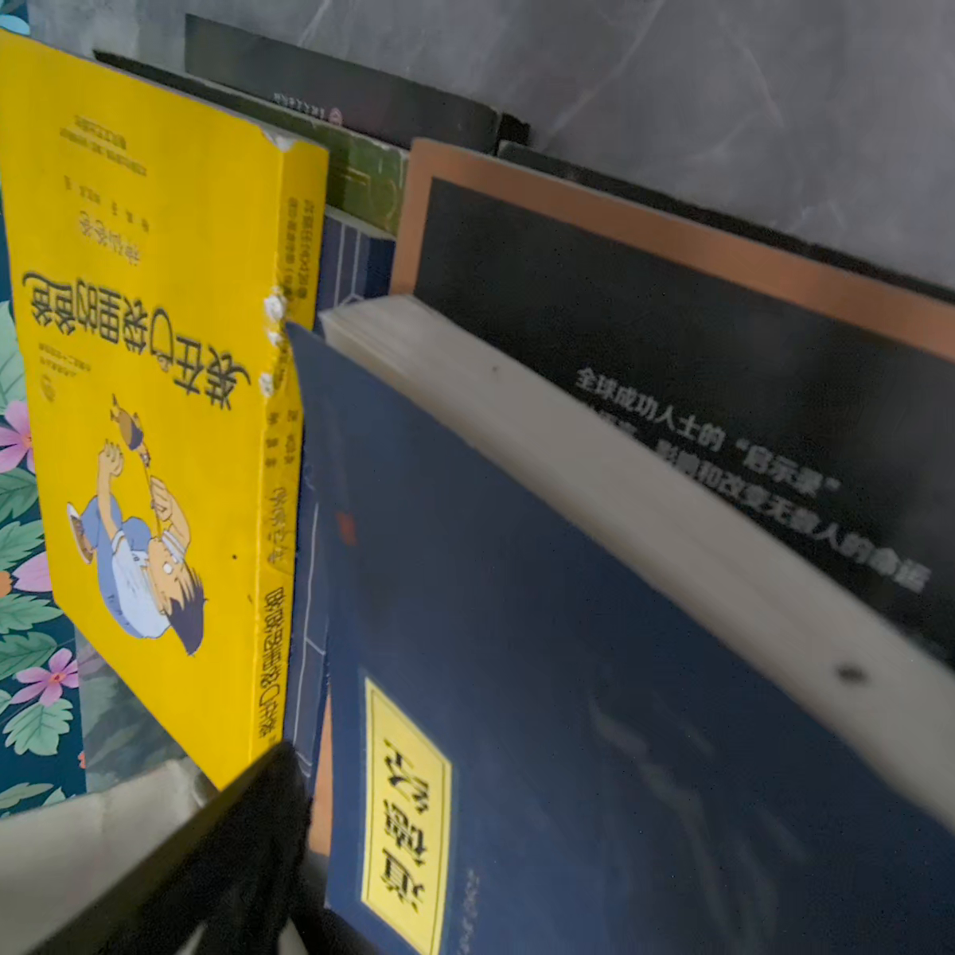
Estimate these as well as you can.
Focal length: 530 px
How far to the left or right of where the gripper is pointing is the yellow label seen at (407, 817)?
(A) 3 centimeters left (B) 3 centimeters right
(A) 3 centimeters left
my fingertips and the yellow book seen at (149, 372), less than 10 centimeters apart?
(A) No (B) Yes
(A) No
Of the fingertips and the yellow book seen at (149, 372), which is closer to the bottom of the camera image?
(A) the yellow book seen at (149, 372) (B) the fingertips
(B) the fingertips
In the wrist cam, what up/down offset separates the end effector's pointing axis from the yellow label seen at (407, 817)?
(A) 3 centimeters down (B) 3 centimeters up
(A) 3 centimeters down
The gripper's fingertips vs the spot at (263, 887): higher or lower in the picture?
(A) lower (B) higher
(B) higher
